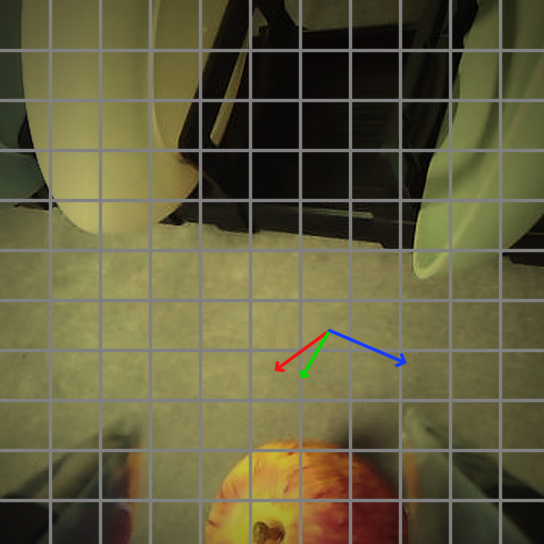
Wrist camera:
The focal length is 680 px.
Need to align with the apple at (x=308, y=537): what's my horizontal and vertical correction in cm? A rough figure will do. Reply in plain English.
In the wrist camera view, aligning the jaws with the apple at (x=308, y=537) takes a move of 1 cm to the right and 9 cm down.
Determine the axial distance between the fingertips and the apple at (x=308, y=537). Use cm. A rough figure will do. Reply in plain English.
The apple at (x=308, y=537) lies ahead of the gripper tips, along the gripper axis, by 7 cm.
